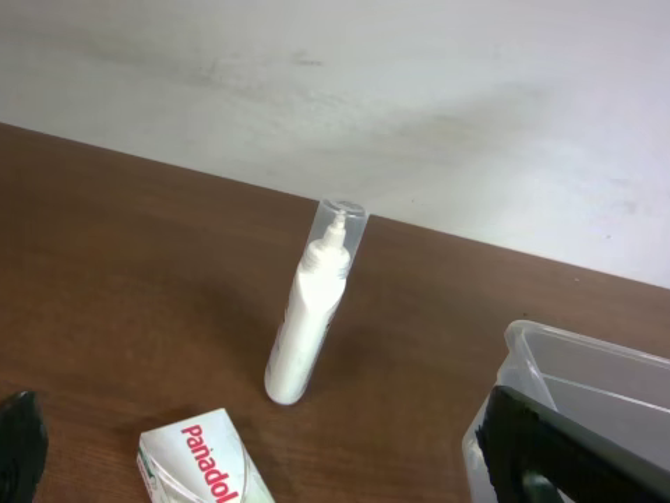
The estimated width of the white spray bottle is 2.8 centimetres.
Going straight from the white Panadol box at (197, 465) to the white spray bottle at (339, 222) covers 14.9 centimetres.
